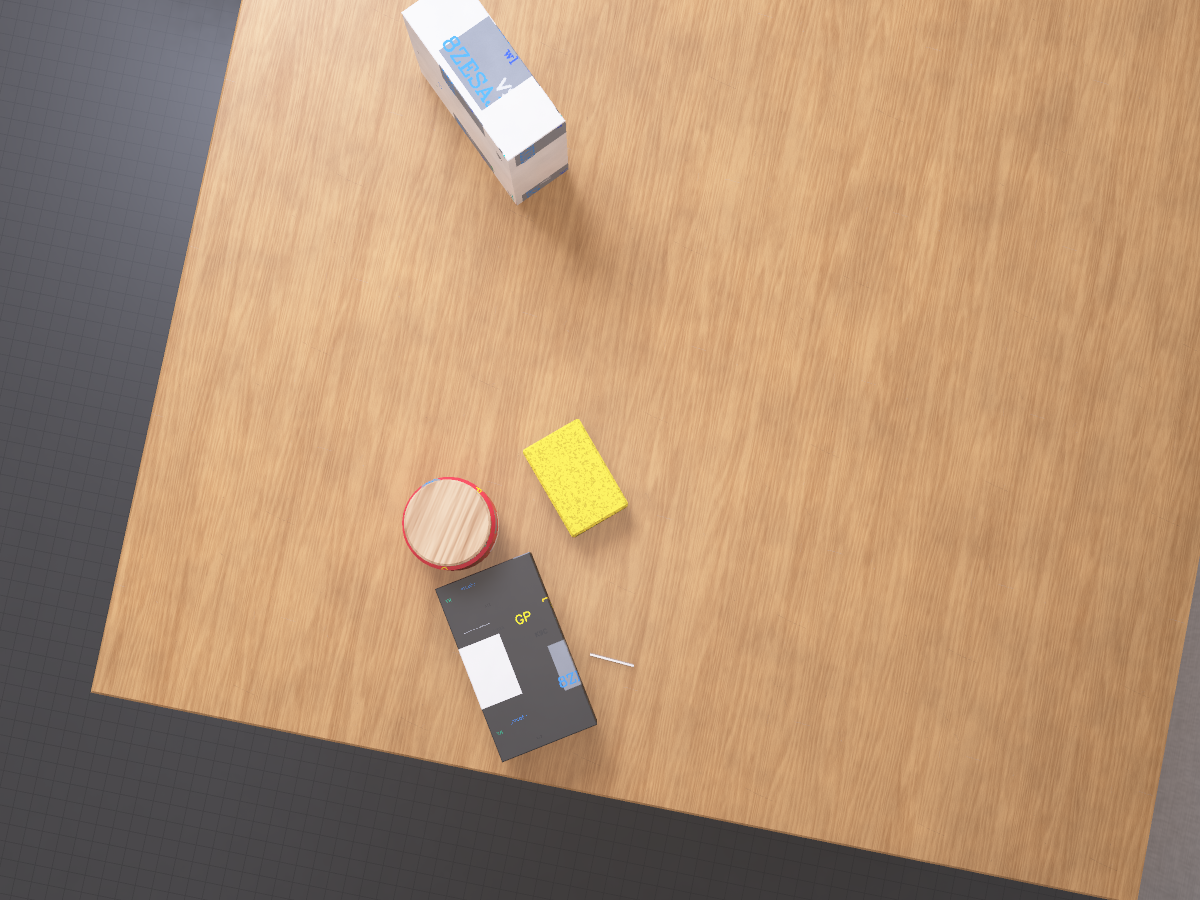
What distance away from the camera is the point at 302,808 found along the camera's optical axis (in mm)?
2705

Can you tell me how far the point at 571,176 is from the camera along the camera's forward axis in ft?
6.212

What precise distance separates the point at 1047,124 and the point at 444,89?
1.875 ft

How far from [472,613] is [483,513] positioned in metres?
0.095

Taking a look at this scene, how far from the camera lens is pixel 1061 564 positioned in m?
1.870

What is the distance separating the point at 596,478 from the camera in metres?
1.843

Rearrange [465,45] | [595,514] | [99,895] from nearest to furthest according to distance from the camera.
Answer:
[465,45]
[595,514]
[99,895]

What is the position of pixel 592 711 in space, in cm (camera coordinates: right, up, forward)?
(-0.7, -23.6, 181.2)

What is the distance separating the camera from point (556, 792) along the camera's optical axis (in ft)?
8.883

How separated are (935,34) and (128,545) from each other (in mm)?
899

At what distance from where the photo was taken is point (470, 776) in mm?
2709

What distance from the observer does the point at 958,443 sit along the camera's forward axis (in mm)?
1877

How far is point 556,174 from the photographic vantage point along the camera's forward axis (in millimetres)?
1877

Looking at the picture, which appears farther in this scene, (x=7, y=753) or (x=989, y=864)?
(x=7, y=753)

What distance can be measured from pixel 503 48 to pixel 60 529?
1.299 meters

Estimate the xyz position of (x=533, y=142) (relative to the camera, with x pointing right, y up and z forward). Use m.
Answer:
(-0.056, 0.259, 1.694)

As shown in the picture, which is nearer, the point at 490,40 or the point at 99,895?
the point at 490,40
